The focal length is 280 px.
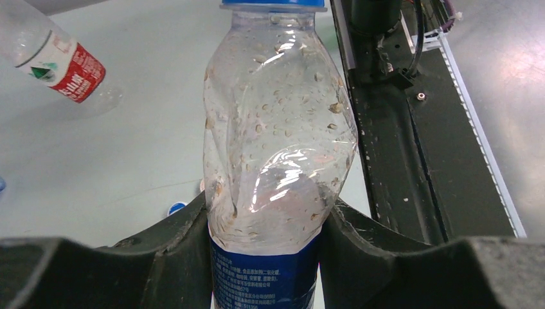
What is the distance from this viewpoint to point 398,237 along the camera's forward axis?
7.7cm

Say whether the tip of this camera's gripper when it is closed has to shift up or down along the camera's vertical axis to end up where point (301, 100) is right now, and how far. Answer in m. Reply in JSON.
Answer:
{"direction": "up", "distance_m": 0.035}

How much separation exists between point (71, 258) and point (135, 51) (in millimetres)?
542

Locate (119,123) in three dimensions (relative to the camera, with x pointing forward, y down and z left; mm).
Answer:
(429, -50, 241)

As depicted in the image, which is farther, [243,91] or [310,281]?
[310,281]

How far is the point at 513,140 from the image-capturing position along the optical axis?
0.294 m

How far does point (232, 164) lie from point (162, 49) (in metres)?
0.470

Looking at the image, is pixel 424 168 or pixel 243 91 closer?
pixel 243 91

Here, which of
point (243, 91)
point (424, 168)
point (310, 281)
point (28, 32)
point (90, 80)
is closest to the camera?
point (243, 91)

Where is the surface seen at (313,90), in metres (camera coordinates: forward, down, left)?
(0.089, -0.021, -0.013)

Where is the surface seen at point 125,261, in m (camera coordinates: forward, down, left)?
(0.045, 0.017, 0.024)

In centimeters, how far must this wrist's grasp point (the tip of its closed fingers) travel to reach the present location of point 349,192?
18.5

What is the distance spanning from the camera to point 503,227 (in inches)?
10.29

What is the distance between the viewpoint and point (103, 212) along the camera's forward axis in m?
0.370

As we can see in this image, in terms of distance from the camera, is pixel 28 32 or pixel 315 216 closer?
pixel 315 216

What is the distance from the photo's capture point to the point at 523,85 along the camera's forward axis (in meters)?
0.316

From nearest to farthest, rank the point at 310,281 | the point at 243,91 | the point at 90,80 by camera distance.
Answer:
the point at 243,91 < the point at 310,281 < the point at 90,80

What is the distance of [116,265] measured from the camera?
4.5cm

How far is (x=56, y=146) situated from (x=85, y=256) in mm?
512

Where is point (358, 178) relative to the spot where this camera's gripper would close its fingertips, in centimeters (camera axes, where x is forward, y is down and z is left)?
(16.5, 0.9, -9.9)

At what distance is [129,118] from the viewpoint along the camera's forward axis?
0.428 meters

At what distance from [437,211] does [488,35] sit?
0.812ft

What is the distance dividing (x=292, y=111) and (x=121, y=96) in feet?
1.493

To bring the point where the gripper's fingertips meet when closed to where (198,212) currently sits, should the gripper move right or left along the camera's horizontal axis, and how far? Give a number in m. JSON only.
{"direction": "left", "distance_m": 0.025}

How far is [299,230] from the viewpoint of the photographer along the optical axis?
0.296 ft

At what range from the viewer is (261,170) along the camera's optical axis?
8.4cm
